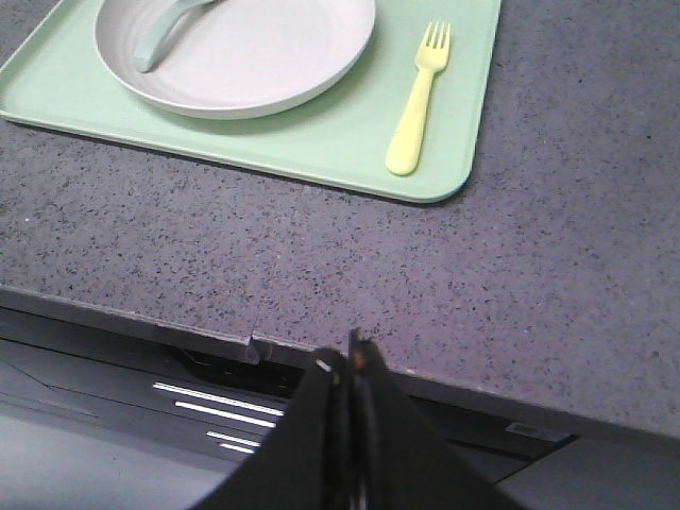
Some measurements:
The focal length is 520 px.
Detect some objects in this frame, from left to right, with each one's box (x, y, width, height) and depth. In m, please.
light green tray: [0, 0, 500, 203]; 0.423 m
white plate: [95, 0, 280, 119]; 0.429 m
pale green spoon: [134, 0, 84, 73]; 0.415 m
yellow fork: [386, 22, 64, 153]; 0.371 m

